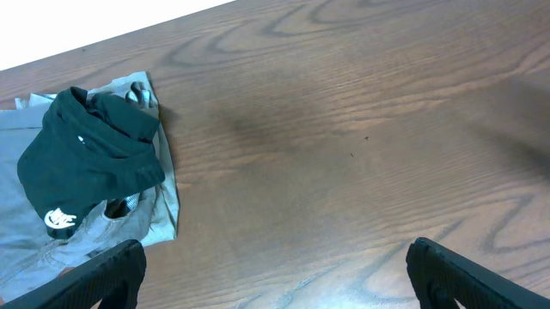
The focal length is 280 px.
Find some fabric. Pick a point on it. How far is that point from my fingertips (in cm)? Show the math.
Where the fingertips would meet: pixel (274, 253), depth ≈ 9.5 cm
Fabric: pixel (88, 163), depth ≈ 35.4 cm
Forward = object depth − fingertip depth = 35.4 − 9.5 = 25.9 cm
Right of the fingertips ≈ -24.0 cm
Down from the fingertips ≈ -2.2 cm
Distance = √(forward² + right² + down²) = √(25.9² + (-24.0)² + (-2.2)²) = 35.4 cm
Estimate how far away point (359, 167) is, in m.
0.435
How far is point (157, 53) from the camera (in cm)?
53.4
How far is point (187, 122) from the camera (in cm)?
48.1
